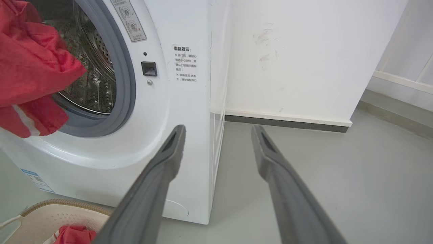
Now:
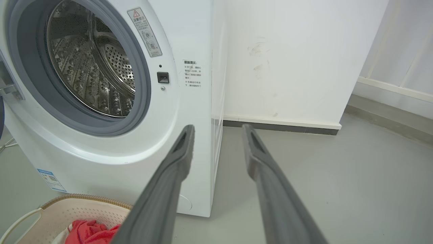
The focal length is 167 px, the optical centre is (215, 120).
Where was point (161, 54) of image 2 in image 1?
[145, 38]
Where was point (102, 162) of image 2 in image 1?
[87, 165]
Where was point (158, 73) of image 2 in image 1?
[143, 63]
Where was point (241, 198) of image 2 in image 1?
[243, 202]
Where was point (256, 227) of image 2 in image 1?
[259, 236]
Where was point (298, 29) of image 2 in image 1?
[311, 14]
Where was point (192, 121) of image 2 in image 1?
[184, 120]
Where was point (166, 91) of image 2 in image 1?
[153, 86]
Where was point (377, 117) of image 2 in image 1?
[389, 114]
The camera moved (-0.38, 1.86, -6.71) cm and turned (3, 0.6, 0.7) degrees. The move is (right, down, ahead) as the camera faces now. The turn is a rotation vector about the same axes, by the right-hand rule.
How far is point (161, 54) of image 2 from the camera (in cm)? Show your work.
Same point in image 1: (145, 38)
Lens distortion: small
With the camera's turn undone = (145, 38) rotated by (-3, -0.6, -0.7) degrees = (144, 49)
Parallax in x = 144 - 161 = -17 px
Pixels from centre = 144 - 215 = -71 px
Depth = (focal length * move right - pixels from centre * move ahead) / parallax = (167 * (-0.38) - (-71) * (-6.71)) / (-17) = (-63.46 - 476.41) / (-17) = -539.87 / (-17) = 31.8 cm
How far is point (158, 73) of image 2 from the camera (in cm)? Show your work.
Same point in image 1: (143, 63)
Lens distortion: small
With the camera's turn undone = (143, 63) rotated by (-3, -0.6, -0.7) degrees = (141, 73)
Parallax in x = 141 - 158 = -17 px
Pixels from centre = 141 - 215 = -74 px
Depth = (focal length * move right - pixels from centre * move ahead) / parallax = (167 * (-0.38) - (-74) * (-6.71)) / (-17) = (-63.46 - 496.54) / (-17) = -560 / (-17) = 32.9 cm
